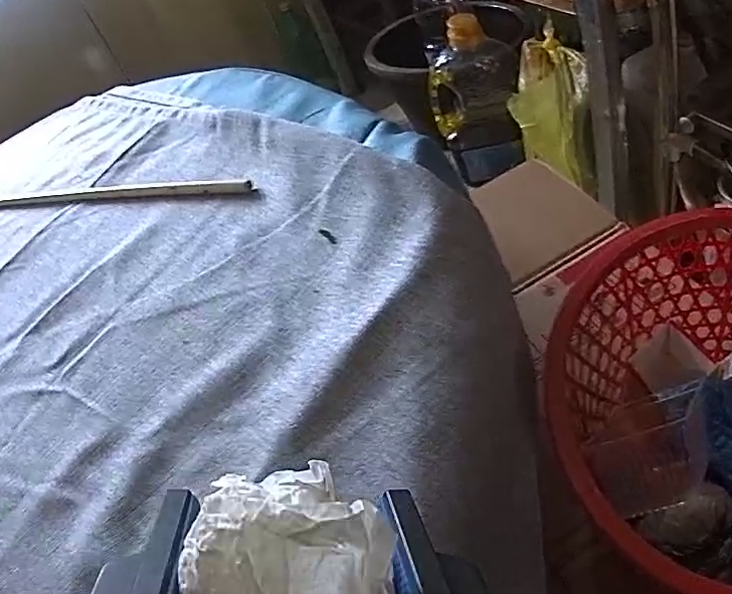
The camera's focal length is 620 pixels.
The camera sees pixel <530, 85> at a depth of 69.7 centimetres.
Along the depth axis, pixel <150, 178> lies beyond pixel <284, 234> by 10.2 centimetres.
Pixel <310, 544> is at a depth of 8.8 centimetres.
The estimated depth of pixel <149, 332> from the camera is 33.0 centimetres.
In the comparison between pixel <254, 21> and pixel <40, 30>, the closer to the camera is pixel <40, 30>.
